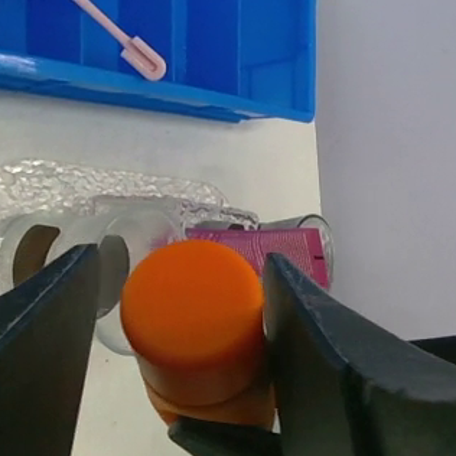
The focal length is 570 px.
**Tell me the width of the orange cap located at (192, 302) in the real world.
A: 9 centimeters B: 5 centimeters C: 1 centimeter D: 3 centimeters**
D: 3 centimeters

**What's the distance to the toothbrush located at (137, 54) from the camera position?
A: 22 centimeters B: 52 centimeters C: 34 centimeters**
C: 34 centimeters

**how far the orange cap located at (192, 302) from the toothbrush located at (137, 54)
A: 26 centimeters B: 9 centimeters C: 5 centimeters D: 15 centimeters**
A: 26 centimeters

